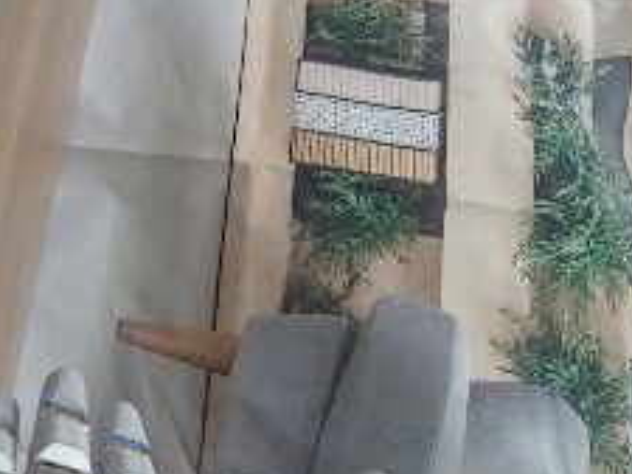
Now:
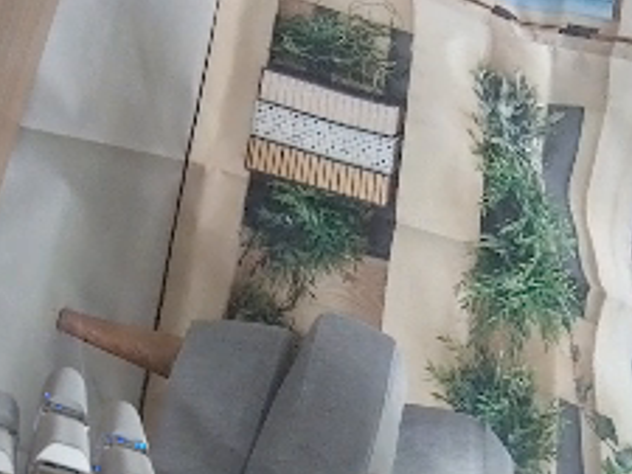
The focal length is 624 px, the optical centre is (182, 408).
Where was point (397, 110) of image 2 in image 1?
[438, 84]
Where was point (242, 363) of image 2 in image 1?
[302, 355]
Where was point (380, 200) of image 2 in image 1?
[429, 178]
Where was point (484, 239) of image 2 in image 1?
[539, 205]
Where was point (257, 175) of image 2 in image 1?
[302, 166]
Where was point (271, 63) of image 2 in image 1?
[306, 52]
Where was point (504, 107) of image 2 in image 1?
[548, 68]
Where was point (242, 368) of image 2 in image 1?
[302, 360]
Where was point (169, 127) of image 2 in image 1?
[211, 129]
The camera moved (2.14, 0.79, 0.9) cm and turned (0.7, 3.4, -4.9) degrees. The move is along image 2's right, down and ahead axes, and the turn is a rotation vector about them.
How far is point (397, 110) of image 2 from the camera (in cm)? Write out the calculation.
In image 1: (438, 84)
Lens distortion: small, but non-square pixels can throw off triangulation
Depth ≈ 53.7 cm
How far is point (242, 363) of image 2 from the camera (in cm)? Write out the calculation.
In image 1: (302, 355)
Lens distortion: small
Corrected for the turn = (302, 355) rotated by (-0.7, -3.4, 4.9) degrees = (268, 372)
Disparity in x = 268 - 242 = 26 px
Pixels from centre = 268 - 182 = 86 px
Depth = (focal length · move right - pixels from centre · move ahead) / disparity = (624 · 2.14 - 86 · 0.9) / 26 = (1335.36 - 77.4) / 26 = 1257.96 / 26 = 48.4 cm
